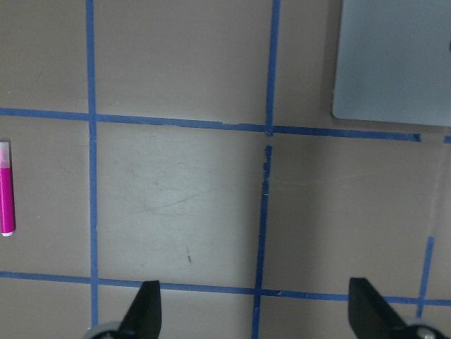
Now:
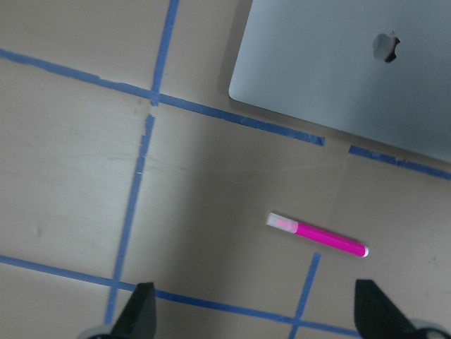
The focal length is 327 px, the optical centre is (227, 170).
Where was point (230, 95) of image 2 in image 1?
[334, 115]
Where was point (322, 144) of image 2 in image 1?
[419, 140]
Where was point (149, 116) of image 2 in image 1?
[267, 146]
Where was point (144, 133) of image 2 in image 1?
[265, 161]
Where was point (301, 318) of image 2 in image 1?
[425, 298]
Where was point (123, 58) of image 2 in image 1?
[239, 104]
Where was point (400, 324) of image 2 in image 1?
on the gripper
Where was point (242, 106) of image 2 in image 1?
[343, 122]
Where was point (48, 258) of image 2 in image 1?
[199, 279]
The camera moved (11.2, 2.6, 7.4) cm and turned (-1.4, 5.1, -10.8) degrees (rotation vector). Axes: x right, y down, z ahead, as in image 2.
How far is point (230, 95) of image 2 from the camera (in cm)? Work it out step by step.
Match in image 1: (334, 115)
Lens distortion: small
Corrected for the turn = (334, 115) rotated by (1.4, -5.1, 10.8) degrees = (312, 126)
Disparity in x = 312 - 230 = 82 px
Pixels from centre = 312 - 227 = 85 px
Depth = (focal length · move right - pixels from centre · move ahead) / disparity = (327 · 11.2 - 85 · 7.4) / 82 = (3662.4 - 629) / 82 = 3033.4 / 82 = 37.0 cm
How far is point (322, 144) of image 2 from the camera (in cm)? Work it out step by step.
Match in image 1: (419, 140)
Lens distortion: small
Corrected for the turn = (419, 140) rotated by (1.4, -5.1, 10.8) degrees = (385, 166)
Disparity in x = 385 - 322 = 63 px
Pixels from centre = 385 - 227 = 158 px
Depth = (focal length · move right - pixels from centre · move ahead) / disparity = (327 · 11.2 - 158 · 7.4) / 63 = (3662.4 - 1169.2) / 63 = 2493.2 / 63 = 39.6 cm
